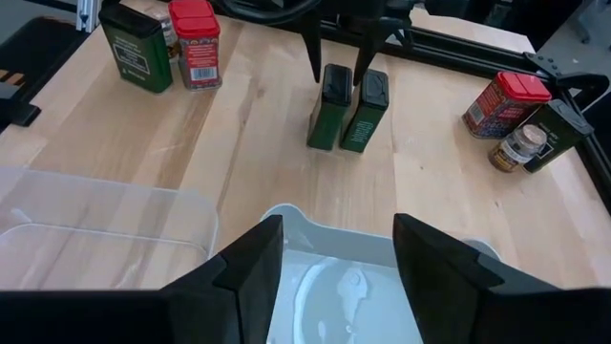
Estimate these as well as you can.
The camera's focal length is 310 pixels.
Question: please estimate depth for the spot at (491, 42)
Answer: 59.8 cm

Question: What's the z-distance of the spot at (35, 154) from the camera?
Answer: 30.3 cm

Question: Please report the distance between the lens and the spot at (512, 89).
Answer: 38.1 cm

Question: Is the spot at (169, 182) or is the spot at (364, 147) the farther one from the camera?
Answer: the spot at (364, 147)

Question: Report the point-to-point distance between the spot at (364, 147) and the spot at (306, 81).
Answer: 13.8 cm

Question: depth check: the spot at (306, 81) beyond the spot at (429, 186)? Answer yes or no.
Answer: yes

Question: In the actual world, the spot at (491, 42) is how far from the spot at (512, 89)?
Answer: 28.4 cm

